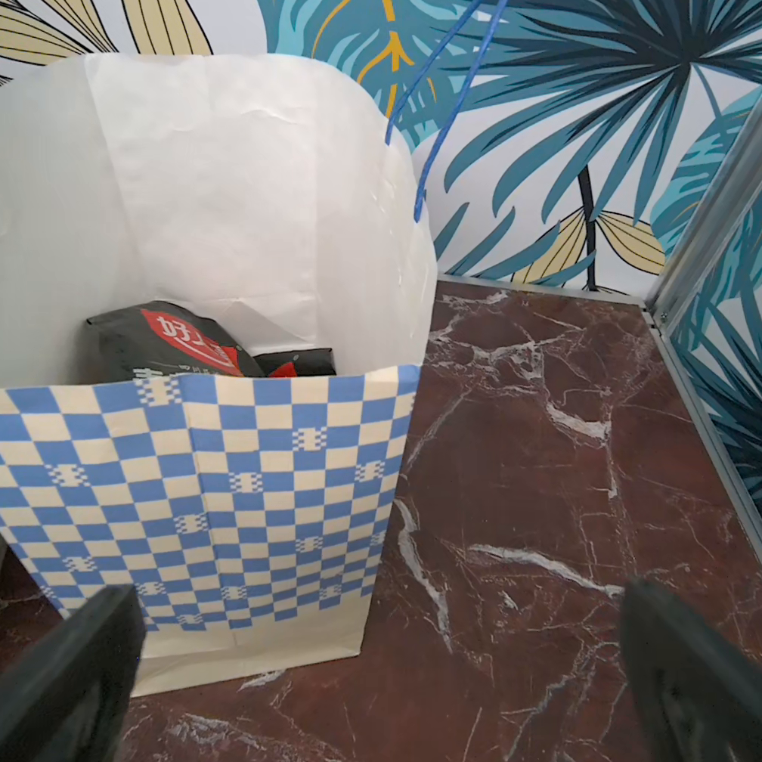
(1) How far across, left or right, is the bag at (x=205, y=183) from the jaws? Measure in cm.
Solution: Estimate: 13.7 cm to the left.
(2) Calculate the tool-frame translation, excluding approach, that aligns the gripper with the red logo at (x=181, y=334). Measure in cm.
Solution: The gripper should go 16.1 cm to the left and 10.7 cm down.
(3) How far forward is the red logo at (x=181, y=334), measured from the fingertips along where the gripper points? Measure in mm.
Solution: 296 mm from the fingertips.
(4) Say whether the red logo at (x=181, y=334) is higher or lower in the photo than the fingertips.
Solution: The red logo at (x=181, y=334) is higher in the photo.
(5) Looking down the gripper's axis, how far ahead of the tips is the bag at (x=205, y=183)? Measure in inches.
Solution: 13.2 in in the pointing direction.
